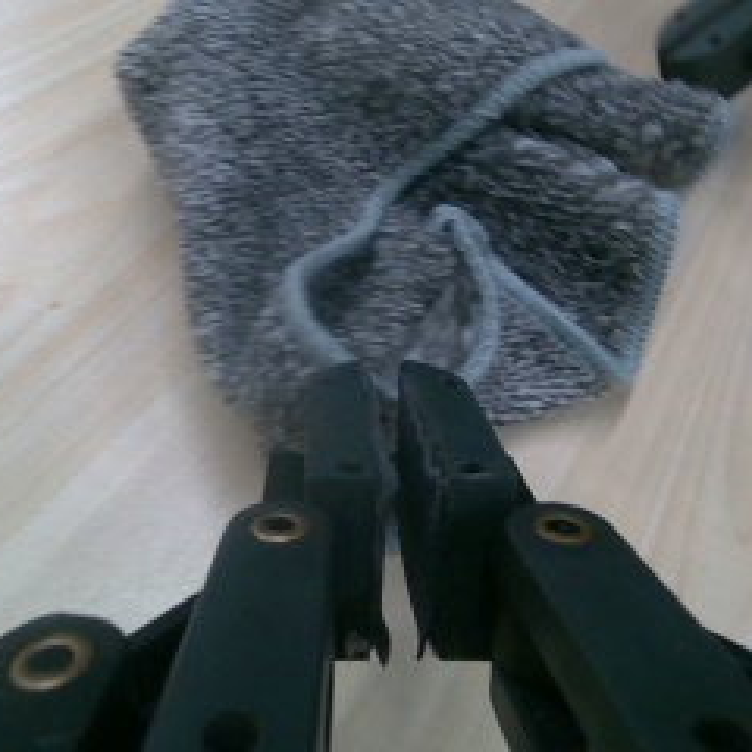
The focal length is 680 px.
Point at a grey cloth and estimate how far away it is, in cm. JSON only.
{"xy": [424, 170], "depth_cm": 16.8}
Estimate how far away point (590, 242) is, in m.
0.16
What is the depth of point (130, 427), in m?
0.14
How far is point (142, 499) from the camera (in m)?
0.14
